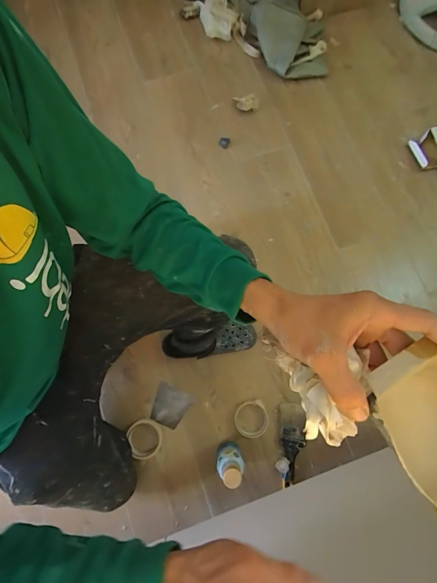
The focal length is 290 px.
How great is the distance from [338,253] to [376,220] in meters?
0.155

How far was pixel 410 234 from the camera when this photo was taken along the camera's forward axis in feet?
2.965

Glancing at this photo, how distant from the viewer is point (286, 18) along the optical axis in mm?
928

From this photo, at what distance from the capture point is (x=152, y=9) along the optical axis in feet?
3.515

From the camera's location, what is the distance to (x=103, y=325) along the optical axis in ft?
1.487

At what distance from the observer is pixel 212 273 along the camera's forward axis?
292 mm

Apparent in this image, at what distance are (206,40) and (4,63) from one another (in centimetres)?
112.5

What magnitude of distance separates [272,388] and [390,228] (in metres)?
0.614

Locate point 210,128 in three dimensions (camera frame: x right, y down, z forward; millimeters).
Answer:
(-25, -539, 949)

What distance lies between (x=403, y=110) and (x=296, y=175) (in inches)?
16.72

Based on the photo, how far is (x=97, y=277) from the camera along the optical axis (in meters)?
0.424

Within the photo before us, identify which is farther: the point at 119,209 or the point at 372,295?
the point at 119,209

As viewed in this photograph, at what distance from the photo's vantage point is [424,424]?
0.716 ft

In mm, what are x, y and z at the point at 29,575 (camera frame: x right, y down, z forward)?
(-162, 244, 246)

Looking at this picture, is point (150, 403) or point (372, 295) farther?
point (150, 403)

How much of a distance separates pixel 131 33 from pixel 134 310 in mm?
1178

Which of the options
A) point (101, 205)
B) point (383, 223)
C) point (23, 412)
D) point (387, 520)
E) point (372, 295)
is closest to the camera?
point (372, 295)

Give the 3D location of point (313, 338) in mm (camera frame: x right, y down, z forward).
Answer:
(73, 36, 221)

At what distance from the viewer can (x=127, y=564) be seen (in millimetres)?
255

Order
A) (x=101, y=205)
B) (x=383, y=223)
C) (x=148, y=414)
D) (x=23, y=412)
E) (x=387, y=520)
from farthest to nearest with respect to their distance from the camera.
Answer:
(x=383, y=223) → (x=148, y=414) → (x=387, y=520) → (x=23, y=412) → (x=101, y=205)

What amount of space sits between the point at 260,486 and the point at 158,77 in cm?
128.2

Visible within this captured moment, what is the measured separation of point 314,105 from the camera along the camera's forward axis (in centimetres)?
96.3
